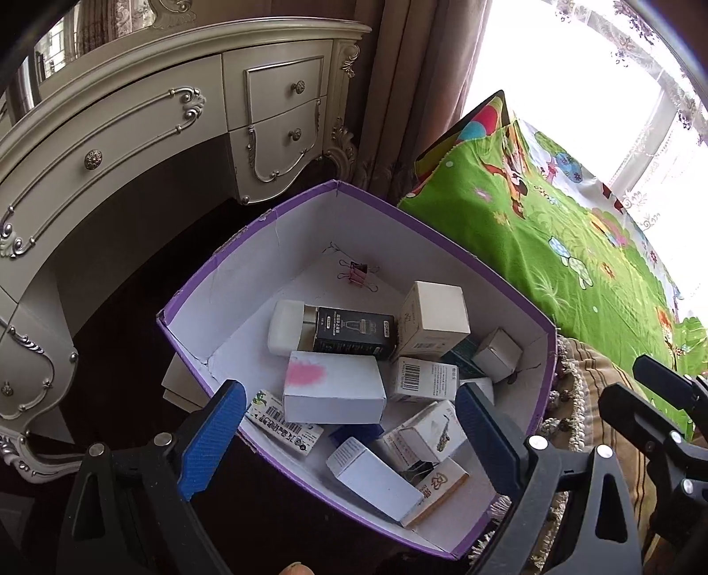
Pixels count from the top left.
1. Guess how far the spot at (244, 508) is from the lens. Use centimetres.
roughly 58.3 centimetres
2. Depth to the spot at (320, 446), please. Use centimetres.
roughly 23.9 centimetres
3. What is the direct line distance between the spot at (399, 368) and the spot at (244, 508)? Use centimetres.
roughly 70.8 centimetres
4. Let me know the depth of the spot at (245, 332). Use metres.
roughly 0.300 metres
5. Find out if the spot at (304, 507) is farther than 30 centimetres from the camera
yes
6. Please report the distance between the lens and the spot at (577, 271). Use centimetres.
roughly 28.8 centimetres
